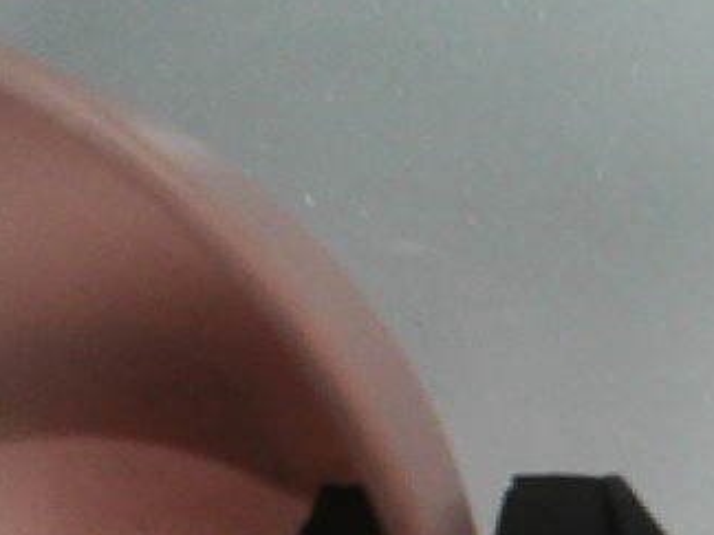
<question>From the camera's point of view, is the point at (34, 155) or the point at (600, 287) farther away? Reply in plain English.</question>
<answer>Ranking the point at (600, 287) and the point at (34, 155) by depth, the farther comes out as the point at (600, 287).</answer>
<question>How far away from the viewer does the point at (380, 214) sit? Roughly is fine. Reply in plain English.</question>
<answer>The point at (380, 214) appears at a camera distance of 24 cm.</answer>
<question>From where this photo was taken, how far away is the point at (289, 119)? Roughly is fine. Reply in plain English.</question>
<answer>The camera sees the point at (289, 119) at a depth of 25 cm.</answer>
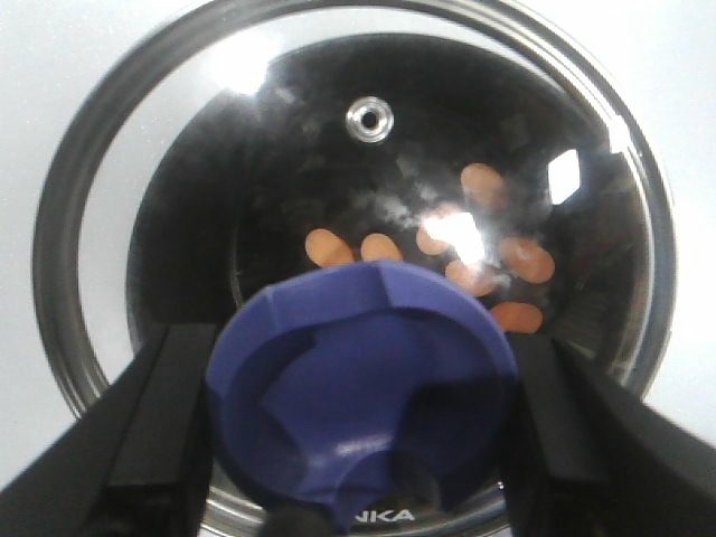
<question>From the camera's point of view, is the point at (232, 103) or the point at (261, 470) farther away? Reply in plain English.</question>
<answer>Ranking the point at (261, 470) and the point at (232, 103) by depth, the farther comes out as the point at (232, 103).</answer>
<question>How far away from the viewer does the point at (280, 266) sit? Roughly is fine. Reply in plain English.</question>
<answer>The point at (280, 266) appears at a camera distance of 26 cm.</answer>
<question>From where this photo was taken, how far away is the point at (16, 250)? Roughly is fine. Reply in plain English.</question>
<answer>The camera sees the point at (16, 250) at a depth of 29 cm.</answer>
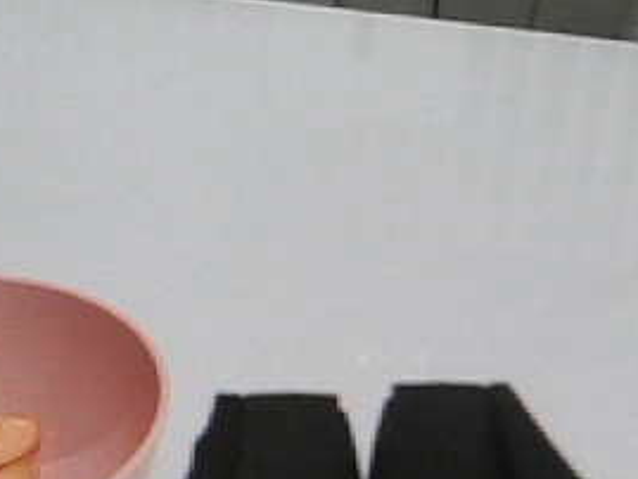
<question>From the camera's point of view, is the point at (349, 39) or the point at (605, 475) farther away? Reply in plain English.</question>
<answer>Ranking the point at (605, 475) and the point at (349, 39) by depth, the farther comes out as the point at (349, 39).</answer>
<question>How far away from the viewer does the point at (188, 119) sit? Roughly is fine. Reply in plain English.</question>
<answer>The point at (188, 119) appears at a camera distance of 70 cm.</answer>
<question>From where this photo was taken, how far away is the point at (435, 361)? Roughly is fine. Reply in plain English.</question>
<answer>The camera sees the point at (435, 361) at a depth of 50 cm.</answer>
